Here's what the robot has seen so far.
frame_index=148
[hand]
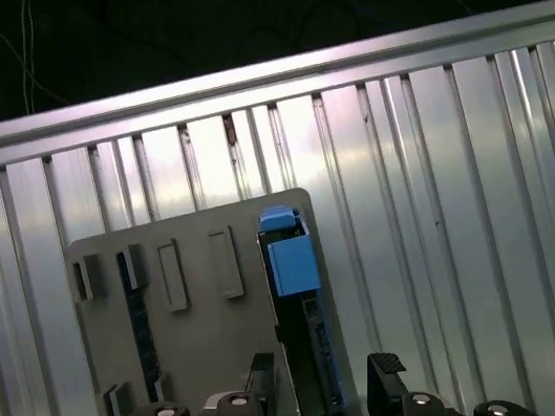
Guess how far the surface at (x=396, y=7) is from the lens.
1.184 metres.

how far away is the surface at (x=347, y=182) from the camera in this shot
0.360 metres.

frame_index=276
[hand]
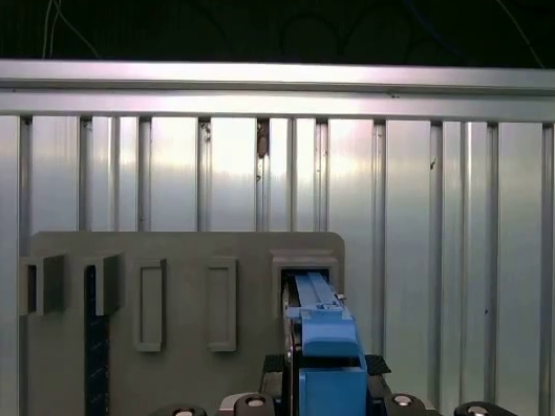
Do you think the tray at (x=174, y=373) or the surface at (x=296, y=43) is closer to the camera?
The tray at (x=174, y=373).

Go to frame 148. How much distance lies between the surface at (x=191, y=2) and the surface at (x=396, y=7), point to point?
0.592 metres.

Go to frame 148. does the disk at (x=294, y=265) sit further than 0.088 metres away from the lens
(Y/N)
Y.

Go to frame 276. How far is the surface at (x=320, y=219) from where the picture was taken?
0.286 metres.

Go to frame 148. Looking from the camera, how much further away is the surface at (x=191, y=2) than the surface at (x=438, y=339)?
0.852 metres.

